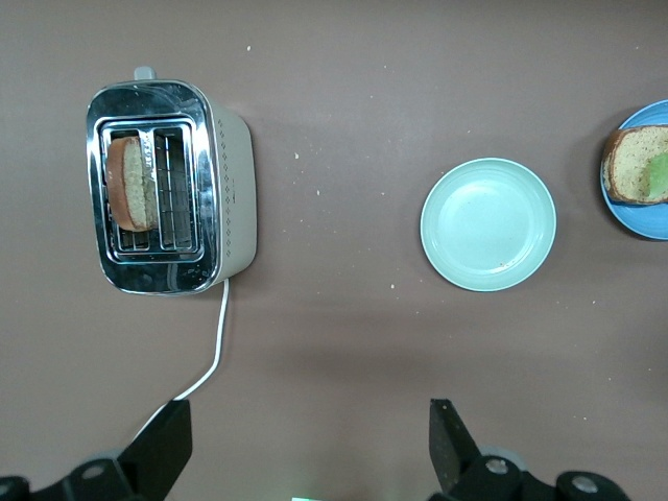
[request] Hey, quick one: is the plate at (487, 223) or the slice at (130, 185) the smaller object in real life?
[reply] slice
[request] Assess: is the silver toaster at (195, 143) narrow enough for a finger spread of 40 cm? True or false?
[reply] True
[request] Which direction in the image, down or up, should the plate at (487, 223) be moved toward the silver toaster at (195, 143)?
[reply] up
